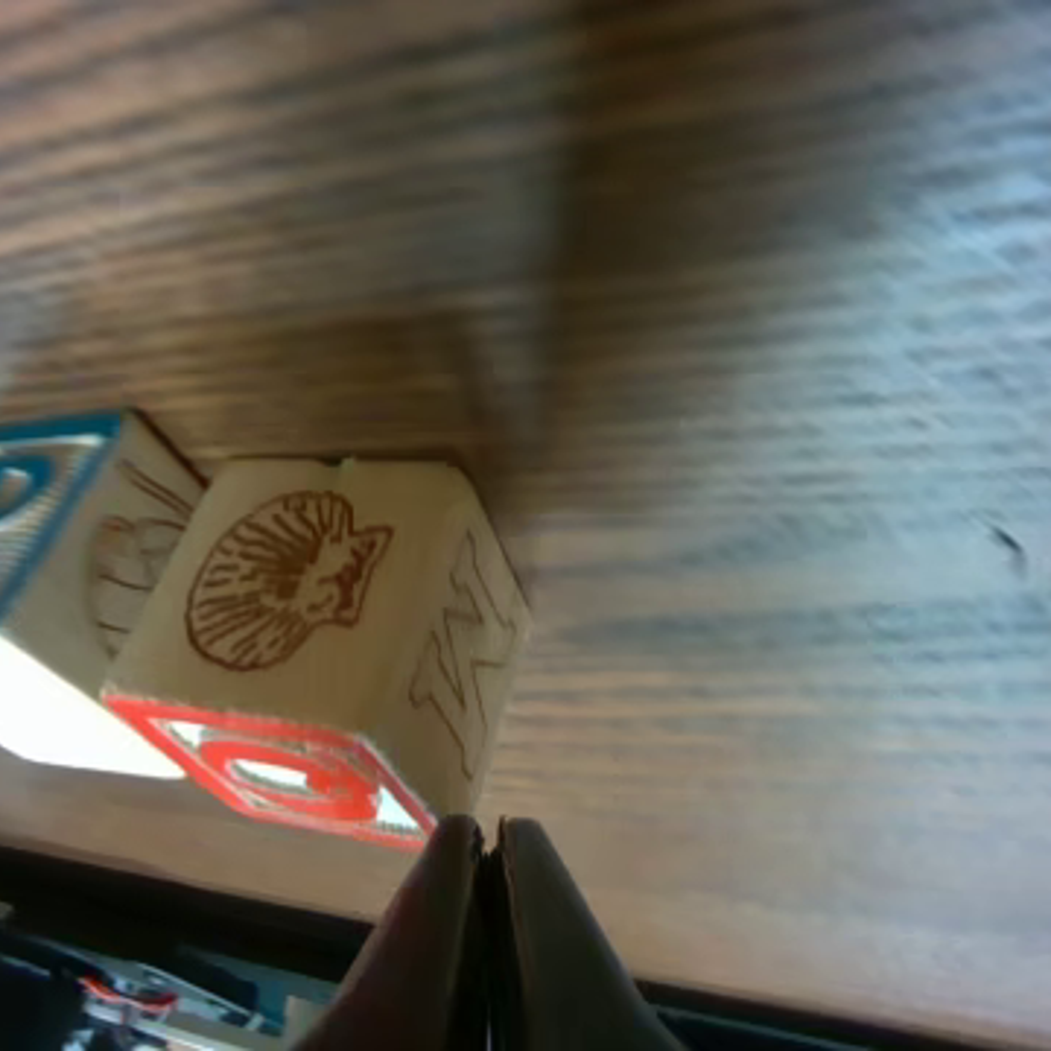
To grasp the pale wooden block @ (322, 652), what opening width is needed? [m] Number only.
0.039
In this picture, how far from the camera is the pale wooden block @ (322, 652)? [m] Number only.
0.086
